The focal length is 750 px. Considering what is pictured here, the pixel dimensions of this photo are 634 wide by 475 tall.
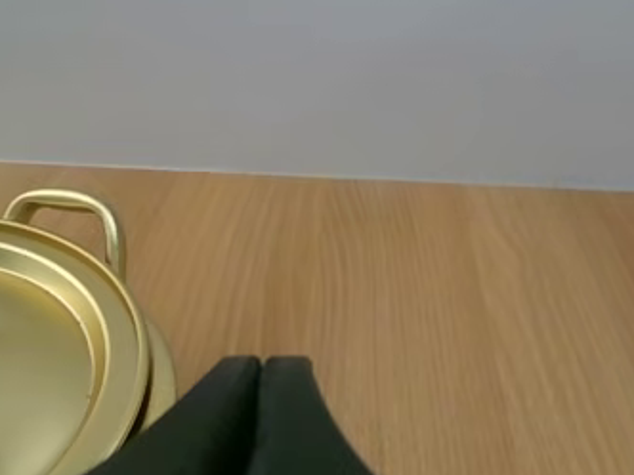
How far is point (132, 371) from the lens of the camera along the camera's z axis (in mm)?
223

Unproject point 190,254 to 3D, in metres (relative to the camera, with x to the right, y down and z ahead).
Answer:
(-0.070, 0.009, 0.418)

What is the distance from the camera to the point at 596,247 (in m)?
0.43

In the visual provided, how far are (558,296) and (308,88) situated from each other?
0.20 meters

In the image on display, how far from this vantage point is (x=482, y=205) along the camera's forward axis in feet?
1.55

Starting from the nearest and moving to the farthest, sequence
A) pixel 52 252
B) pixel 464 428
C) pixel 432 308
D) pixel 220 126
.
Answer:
pixel 52 252, pixel 464 428, pixel 432 308, pixel 220 126

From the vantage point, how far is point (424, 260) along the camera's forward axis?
0.42 meters

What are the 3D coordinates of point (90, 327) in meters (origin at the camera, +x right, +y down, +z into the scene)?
(-0.072, 0.029, 0.243)

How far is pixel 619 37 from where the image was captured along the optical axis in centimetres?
44.1

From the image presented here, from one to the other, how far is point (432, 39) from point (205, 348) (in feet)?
0.77

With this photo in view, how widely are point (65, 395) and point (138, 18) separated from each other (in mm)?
301

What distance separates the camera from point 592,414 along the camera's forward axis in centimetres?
31.7

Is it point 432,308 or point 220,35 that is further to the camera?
point 220,35

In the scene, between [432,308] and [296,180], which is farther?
[296,180]

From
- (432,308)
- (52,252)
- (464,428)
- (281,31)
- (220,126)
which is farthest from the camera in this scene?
(220,126)

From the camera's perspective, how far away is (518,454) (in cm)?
29.8

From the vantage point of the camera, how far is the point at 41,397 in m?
0.22

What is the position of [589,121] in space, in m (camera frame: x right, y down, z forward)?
(0.177, -0.076, 0.472)

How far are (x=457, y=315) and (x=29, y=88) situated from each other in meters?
0.31

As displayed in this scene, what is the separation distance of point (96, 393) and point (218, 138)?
0.987ft

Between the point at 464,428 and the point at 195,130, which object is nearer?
the point at 464,428

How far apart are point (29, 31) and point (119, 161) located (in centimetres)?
10.0

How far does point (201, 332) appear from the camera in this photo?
361 millimetres
